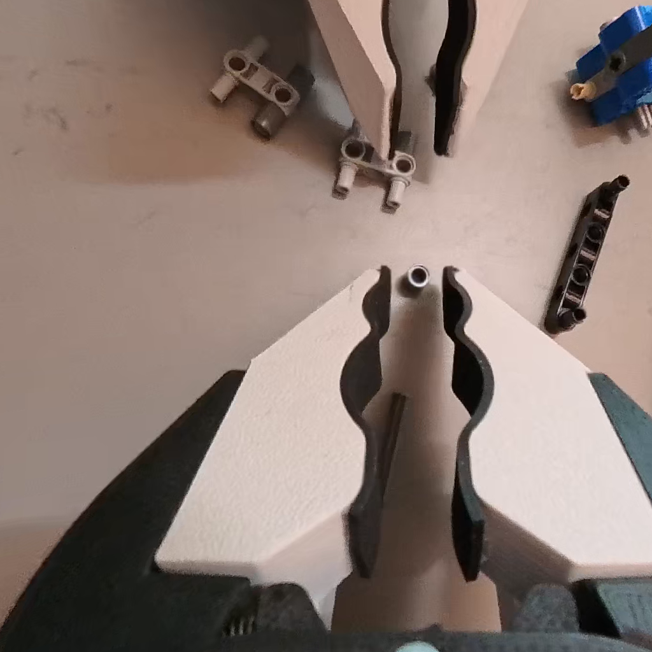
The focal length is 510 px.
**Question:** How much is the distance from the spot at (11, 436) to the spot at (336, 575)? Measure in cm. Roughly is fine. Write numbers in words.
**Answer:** eleven centimetres

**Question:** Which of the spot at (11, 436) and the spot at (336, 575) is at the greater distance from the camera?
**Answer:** the spot at (11, 436)

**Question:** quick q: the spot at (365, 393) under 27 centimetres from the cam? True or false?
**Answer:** true

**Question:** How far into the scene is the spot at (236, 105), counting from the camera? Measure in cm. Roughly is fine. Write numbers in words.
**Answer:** seventeen centimetres

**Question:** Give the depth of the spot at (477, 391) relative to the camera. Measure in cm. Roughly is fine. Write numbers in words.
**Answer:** ten centimetres

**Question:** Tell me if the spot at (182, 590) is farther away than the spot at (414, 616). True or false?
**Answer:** false

